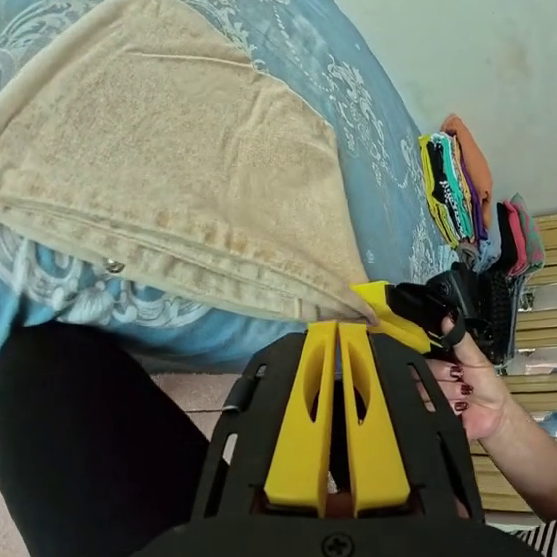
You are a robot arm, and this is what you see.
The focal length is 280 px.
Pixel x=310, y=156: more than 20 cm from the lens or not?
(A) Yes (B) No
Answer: (A) Yes
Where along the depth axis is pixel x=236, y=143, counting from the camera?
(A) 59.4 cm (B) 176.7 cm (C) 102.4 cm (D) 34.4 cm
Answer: (D) 34.4 cm
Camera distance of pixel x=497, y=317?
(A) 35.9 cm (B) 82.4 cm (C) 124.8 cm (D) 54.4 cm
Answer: (C) 124.8 cm
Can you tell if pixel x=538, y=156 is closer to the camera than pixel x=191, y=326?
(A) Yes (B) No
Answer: (B) No
